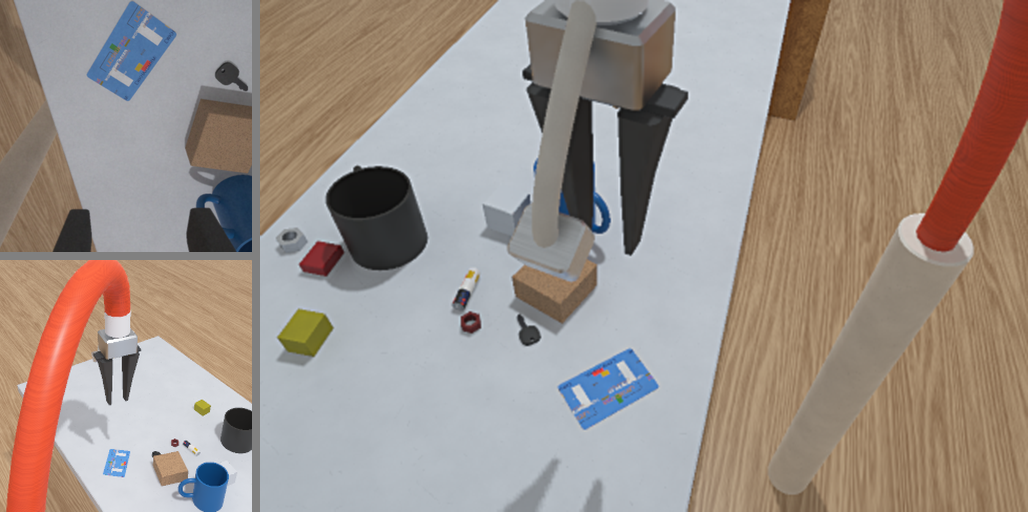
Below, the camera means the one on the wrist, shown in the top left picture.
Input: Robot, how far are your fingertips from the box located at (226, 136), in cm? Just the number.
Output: 20.2
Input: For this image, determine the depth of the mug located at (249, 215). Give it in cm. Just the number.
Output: 27.8
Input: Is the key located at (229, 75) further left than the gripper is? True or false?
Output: False.
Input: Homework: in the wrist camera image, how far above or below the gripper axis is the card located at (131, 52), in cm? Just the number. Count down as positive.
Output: -0.8
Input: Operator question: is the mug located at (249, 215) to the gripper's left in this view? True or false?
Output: False.
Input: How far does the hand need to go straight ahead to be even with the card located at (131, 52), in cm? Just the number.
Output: 20.1
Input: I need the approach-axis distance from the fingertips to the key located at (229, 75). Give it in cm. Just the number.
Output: 19.5
